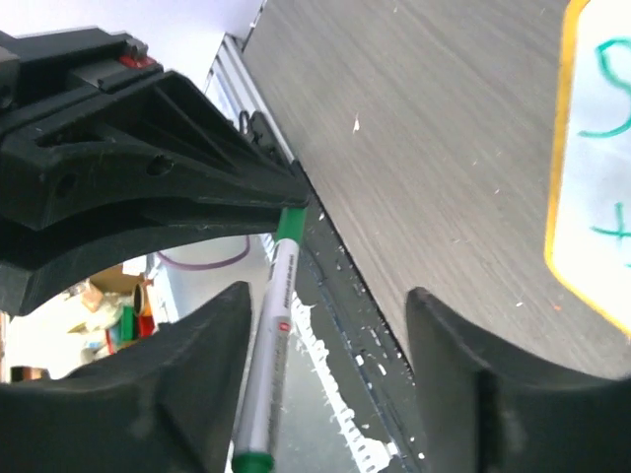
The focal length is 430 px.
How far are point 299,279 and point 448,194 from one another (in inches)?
9.54

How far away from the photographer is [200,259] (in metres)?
0.812

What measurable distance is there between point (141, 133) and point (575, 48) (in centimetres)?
17.4

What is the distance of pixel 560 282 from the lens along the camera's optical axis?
289 mm

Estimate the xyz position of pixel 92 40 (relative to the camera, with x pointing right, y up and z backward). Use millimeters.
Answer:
(-78, 68, -152)

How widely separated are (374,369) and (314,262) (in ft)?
0.508

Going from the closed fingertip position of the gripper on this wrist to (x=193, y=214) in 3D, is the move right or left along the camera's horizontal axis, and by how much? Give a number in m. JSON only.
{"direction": "left", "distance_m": 0.053}

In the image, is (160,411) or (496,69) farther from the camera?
(496,69)

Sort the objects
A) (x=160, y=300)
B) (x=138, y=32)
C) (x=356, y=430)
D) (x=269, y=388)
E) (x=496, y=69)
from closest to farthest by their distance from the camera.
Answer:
(x=269, y=388), (x=496, y=69), (x=356, y=430), (x=138, y=32), (x=160, y=300)

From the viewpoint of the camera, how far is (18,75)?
4.31 inches

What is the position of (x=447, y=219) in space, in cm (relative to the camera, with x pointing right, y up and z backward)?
(12.3, 1.6, -39.1)

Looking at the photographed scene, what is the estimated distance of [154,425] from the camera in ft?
0.227

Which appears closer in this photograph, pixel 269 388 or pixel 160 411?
pixel 160 411

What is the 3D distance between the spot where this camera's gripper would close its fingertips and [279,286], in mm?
18

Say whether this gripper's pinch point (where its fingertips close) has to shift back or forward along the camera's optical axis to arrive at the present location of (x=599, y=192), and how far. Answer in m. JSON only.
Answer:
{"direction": "forward", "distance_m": 0.052}

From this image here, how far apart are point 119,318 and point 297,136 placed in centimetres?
261.9

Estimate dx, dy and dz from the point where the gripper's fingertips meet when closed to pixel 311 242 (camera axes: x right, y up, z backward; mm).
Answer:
(-10, 12, -401)

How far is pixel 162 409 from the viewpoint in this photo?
0.072m

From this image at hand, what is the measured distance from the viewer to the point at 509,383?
0.060m

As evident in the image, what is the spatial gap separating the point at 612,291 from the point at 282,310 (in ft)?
0.693

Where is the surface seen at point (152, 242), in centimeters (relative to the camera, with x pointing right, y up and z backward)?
(-6.2, -0.2, -16.6)

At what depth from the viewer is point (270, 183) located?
18.8 centimetres

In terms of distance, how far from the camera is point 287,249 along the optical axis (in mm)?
175

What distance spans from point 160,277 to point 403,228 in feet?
2.321

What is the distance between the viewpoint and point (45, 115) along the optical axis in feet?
0.385

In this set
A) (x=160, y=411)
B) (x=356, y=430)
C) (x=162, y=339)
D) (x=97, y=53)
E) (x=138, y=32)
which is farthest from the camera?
(x=138, y=32)

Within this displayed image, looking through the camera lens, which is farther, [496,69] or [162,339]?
[496,69]
